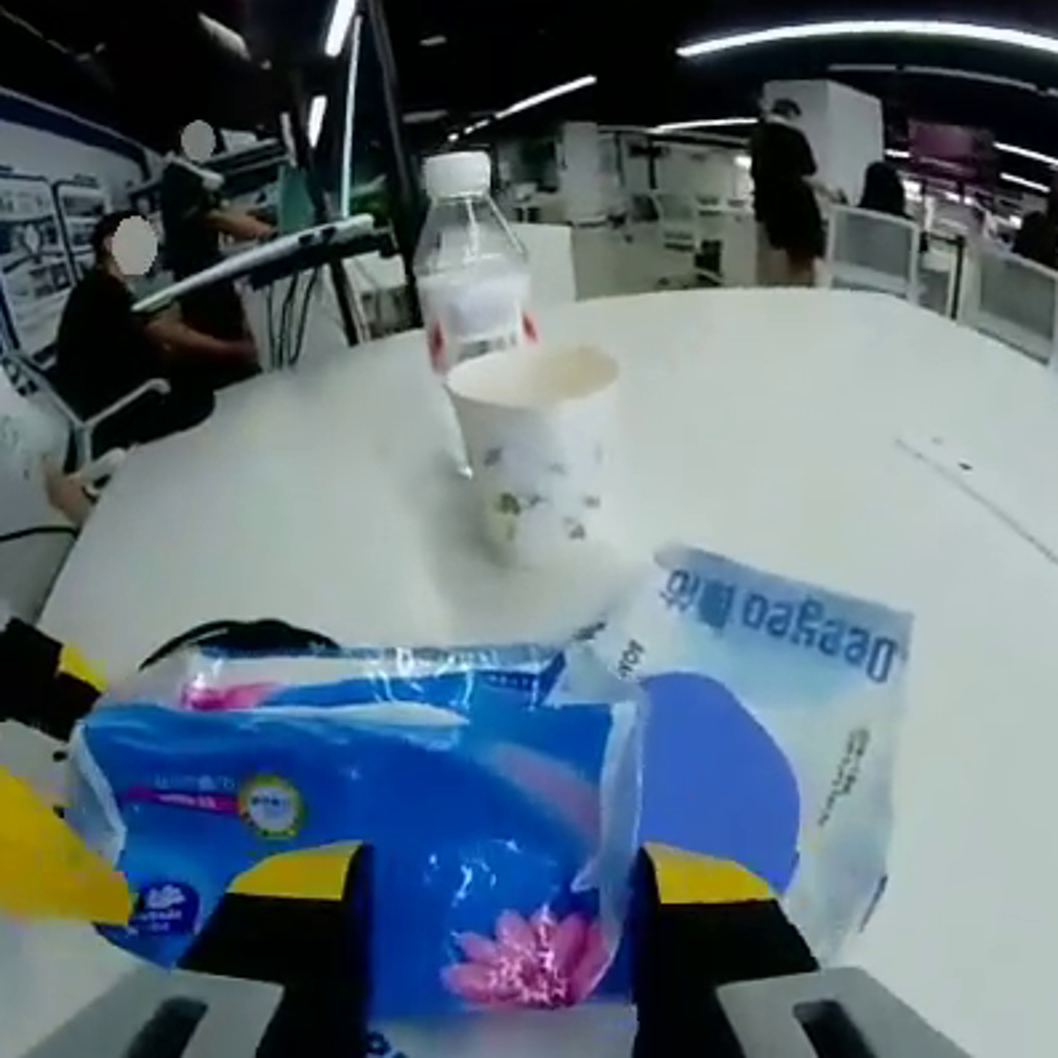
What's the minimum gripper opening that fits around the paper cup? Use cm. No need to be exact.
5
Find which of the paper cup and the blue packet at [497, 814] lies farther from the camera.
paper cup
